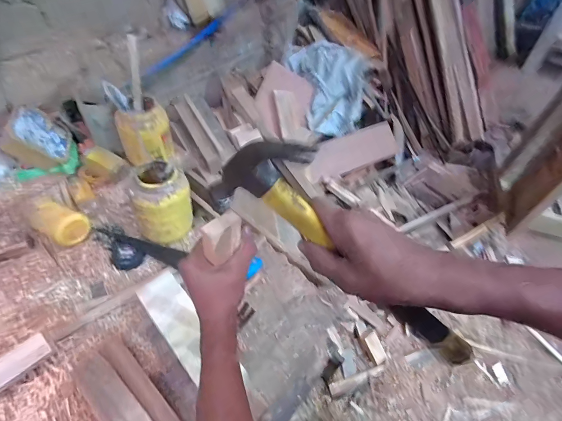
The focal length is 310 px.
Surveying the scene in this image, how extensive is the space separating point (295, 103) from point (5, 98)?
1052 millimetres

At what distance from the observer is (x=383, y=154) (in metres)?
1.744

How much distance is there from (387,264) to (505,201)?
2153 mm

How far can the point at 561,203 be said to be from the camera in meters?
1.918

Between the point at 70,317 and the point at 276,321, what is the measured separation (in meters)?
0.491

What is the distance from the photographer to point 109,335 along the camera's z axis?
2.428ft

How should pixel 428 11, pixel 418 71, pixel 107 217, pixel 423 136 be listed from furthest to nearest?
pixel 423 136 → pixel 418 71 → pixel 428 11 → pixel 107 217

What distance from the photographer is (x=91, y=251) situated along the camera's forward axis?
0.855 metres

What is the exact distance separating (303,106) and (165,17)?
686 mm

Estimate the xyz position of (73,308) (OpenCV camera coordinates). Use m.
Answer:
(-0.503, 0.237, 0.760)

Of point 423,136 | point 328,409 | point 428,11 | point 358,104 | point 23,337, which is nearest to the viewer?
point 23,337

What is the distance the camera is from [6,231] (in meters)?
0.822

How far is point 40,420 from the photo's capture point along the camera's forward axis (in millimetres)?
607

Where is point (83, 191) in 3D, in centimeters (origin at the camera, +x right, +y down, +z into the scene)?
(-59.1, -5.6, 93.9)

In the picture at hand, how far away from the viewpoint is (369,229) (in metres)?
0.281

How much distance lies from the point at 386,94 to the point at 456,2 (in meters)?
0.716

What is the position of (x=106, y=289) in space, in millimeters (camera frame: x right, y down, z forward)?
(-450, 204, 811)

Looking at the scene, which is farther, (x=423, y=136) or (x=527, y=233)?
(x=423, y=136)

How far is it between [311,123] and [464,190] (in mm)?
1335

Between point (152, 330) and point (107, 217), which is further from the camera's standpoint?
point (107, 217)

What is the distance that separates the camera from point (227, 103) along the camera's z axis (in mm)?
1470

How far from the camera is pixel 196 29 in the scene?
54.81 inches

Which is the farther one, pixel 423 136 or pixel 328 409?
pixel 423 136
